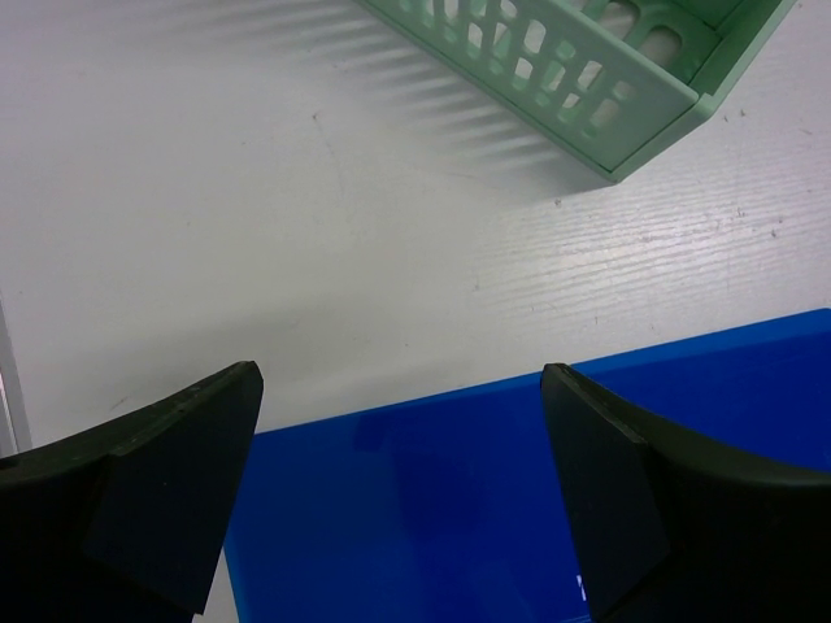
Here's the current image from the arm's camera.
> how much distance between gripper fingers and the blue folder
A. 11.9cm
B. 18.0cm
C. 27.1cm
A
